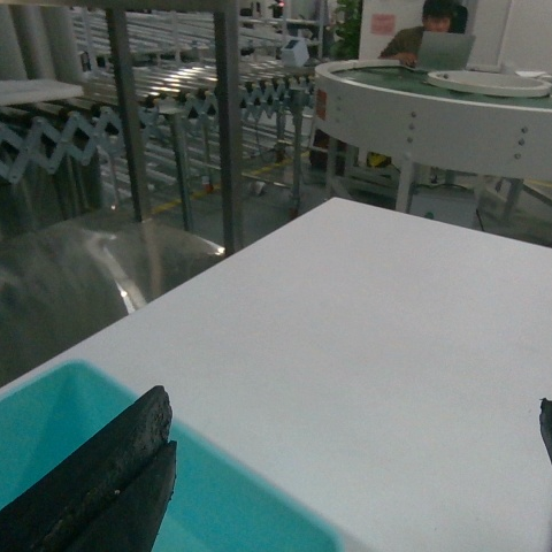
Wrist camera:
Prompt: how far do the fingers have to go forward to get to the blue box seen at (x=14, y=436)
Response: 14.5 cm

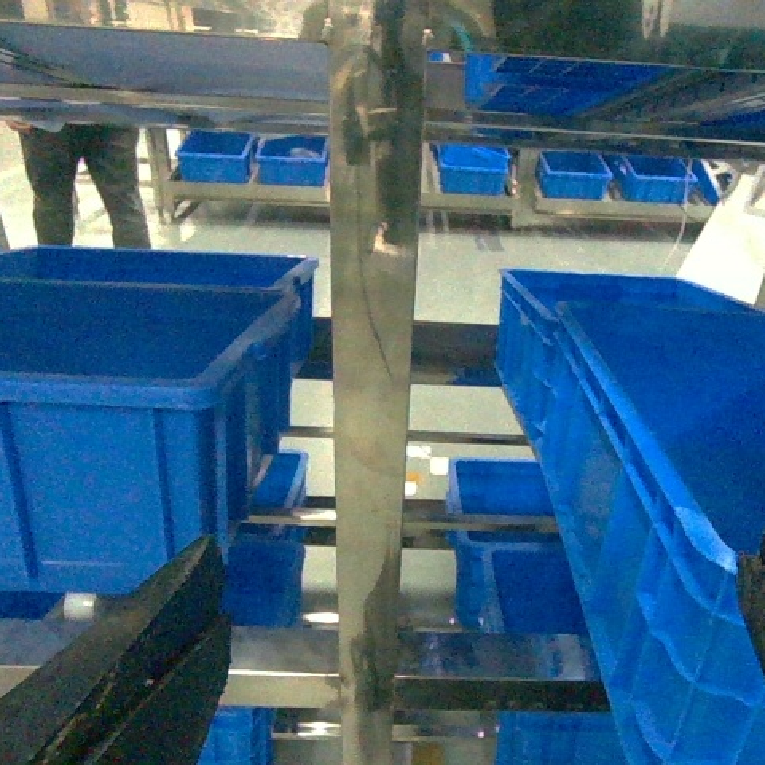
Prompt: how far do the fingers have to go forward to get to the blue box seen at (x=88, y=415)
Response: 28.3 cm

